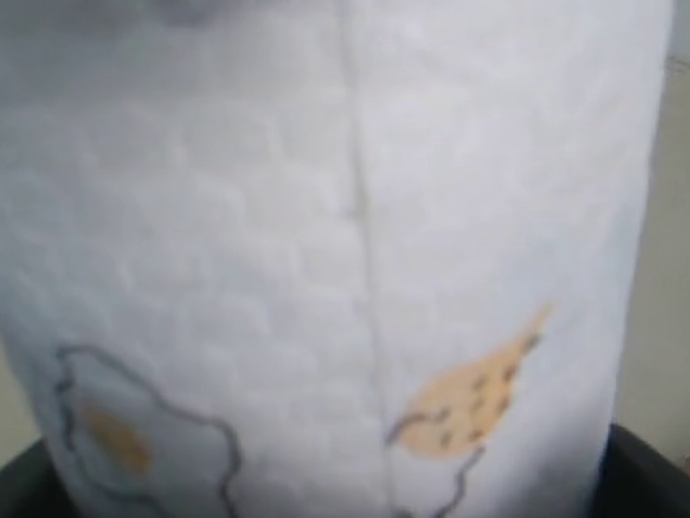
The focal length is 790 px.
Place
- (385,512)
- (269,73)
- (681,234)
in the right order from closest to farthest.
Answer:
1. (269,73)
2. (385,512)
3. (681,234)

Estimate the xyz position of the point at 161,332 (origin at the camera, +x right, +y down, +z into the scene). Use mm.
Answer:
(-15, 6, 65)

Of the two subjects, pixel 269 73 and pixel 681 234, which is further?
pixel 681 234

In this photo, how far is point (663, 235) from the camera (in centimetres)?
50.5

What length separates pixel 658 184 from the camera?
0.542m

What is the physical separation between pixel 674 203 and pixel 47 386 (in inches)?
20.24

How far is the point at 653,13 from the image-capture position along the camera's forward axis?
2.52 inches

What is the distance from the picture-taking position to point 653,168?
1.821ft

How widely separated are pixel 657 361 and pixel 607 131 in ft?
1.314

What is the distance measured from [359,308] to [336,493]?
22 millimetres

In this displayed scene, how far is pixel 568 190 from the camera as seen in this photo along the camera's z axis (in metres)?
0.067

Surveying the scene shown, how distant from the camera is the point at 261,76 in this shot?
0.051 metres

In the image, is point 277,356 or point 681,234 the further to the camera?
point 681,234

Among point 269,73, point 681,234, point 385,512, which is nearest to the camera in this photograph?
point 269,73

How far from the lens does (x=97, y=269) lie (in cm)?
6.3

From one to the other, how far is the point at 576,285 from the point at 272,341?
3.0 centimetres

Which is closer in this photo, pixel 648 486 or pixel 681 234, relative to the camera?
pixel 648 486

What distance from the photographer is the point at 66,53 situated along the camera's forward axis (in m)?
0.051

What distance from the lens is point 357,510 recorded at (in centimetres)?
7.8

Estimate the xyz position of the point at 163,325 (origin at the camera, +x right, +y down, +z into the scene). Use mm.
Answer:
(-15, 5, 65)

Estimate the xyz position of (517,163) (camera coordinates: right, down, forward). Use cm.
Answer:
(1.3, -0.7, 6.2)

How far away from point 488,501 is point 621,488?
0.089 ft

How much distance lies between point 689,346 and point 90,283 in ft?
1.411
